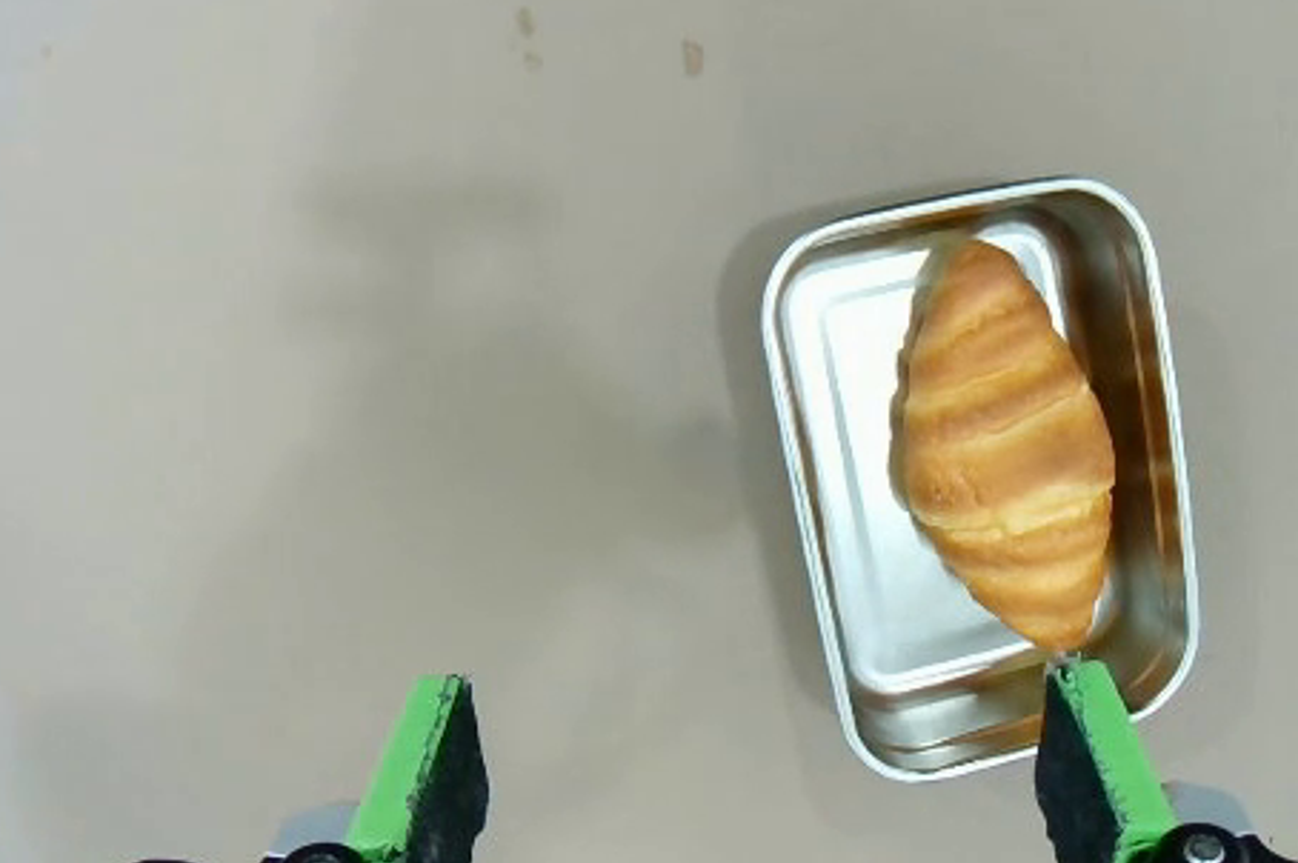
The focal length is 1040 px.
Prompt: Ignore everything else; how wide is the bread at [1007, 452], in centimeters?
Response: About 6.9 centimetres.

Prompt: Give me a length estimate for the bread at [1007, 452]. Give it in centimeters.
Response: About 12.4 centimetres.

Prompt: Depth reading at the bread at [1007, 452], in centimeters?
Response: About 32.0 centimetres.

